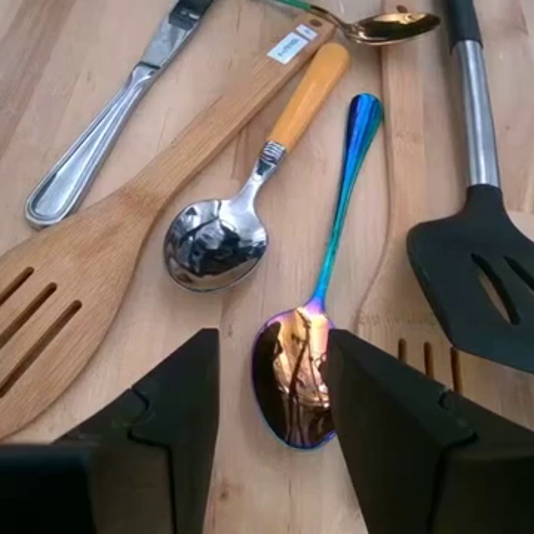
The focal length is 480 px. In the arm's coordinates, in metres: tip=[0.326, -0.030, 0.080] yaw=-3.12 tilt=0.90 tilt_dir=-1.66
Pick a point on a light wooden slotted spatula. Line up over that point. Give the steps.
Light wooden slotted spatula: pixel (36, 321)
Where the gripper would land: (229, 434)
Error right in the picture ~ -0.075 m
Error up in the picture ~ 0.037 m
Picture right, in the arm's axes = (cos(yaw), sin(yaw)) = (cos(-3.12), sin(-3.12)) = (-1.000, -0.022)
Picture up, in the arm's axes = (-sin(yaw), cos(yaw)) = (0.022, -1.000)
Move = error right * picture right + error up * picture up = -0.075 * (-1.000, -0.022) + 0.037 * (0.022, -1.000) = (0.076, -0.035) m
Goal = tip + move = (0.326, -0.030) + (0.076, -0.035) = (0.402, -0.065) m
Length of the move = sqrt(0.076**2 + (-0.035)**2) = 0.084 m
Already lined up (within 0.02 m)? 0.084 >= 0.02, so no
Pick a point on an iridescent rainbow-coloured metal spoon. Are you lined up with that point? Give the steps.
Iridescent rainbow-coloured metal spoon: pixel (301, 377)
Where the gripper would land: (229, 434)
Error right in the picture ~ 0.023 m
Error up in the picture ~ 0.016 m
Picture right, in the arm's axes = (cos(yaw), sin(yaw)) = (cos(-3.12), sin(-3.12)) = (-1.000, -0.022)
Picture up, in the arm's axes = (-sin(yaw), cos(yaw)) = (0.022, -1.000)
Move = error right * picture right + error up * picture up = 0.023 * (-1.000, -0.022) + 0.016 * (0.022, -1.000) = (-0.023, -0.017) m
Goal = tip + move = (0.326, -0.030) + (-0.023, -0.017) = (0.303, -0.047) m
Length of the move = sqrt((-0.023)**2 + (-0.017)**2) = 0.029 m
Lined up (within 0.02 m)? 0.029 >= 0.02, so no
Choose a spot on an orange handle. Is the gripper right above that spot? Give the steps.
Orange handle: pixel (310, 97)
Where the gripper would land: (229, 434)
Error right in the picture ~ 0.041 m
Error up in the picture ~ 0.174 m
Picture right, in the arm's axes = (cos(yaw), sin(yaw)) = (cos(-3.12), sin(-3.12)) = (-1.000, -0.022)
Picture up, in the arm's axes = (-sin(yaw), cos(yaw)) = (0.022, -1.000)
Move = error right * picture right + error up * picture up = 0.041 * (-1.000, -0.022) + 0.174 * (0.022, -1.000) = (-0.037, -0.175) m
Goal = tip + move = (0.326, -0.030) + (-0.037, -0.175) = (0.289, -0.205) m
Length of the move = sqrt((-0.037)**2 + (-0.175)**2) = 0.179 m
Lined up (within 0.02 m)? 0.179 >= 0.02, so no
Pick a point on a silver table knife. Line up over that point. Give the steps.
Silver table knife: pixel (103, 134)
Where the gripper would land: (229, 434)
Error right in the picture ~ -0.065 m
Error up in the picture ~ 0.136 m
Picture right, in the arm's axes = (cos(yaw), sin(yaw)) = (cos(-3.12), sin(-3.12)) = (-1.000, -0.022)
Picture up, in the arm's axes = (-sin(yaw), cos(yaw)) = (0.022, -1.000)
Move = error right * picture right + error up * picture up = -0.065 * (-1.000, -0.022) + 0.136 * (0.022, -1.000) = (0.068, -0.135) m
Goal = tip + move = (0.326, -0.030) + (0.068, -0.135) = (0.394, -0.165) m
Length of the move = sqrt(0.068**2 + (-0.135)**2) = 0.151 m
Already lined up (within 0.02 m)? 0.151 >= 0.02, so no
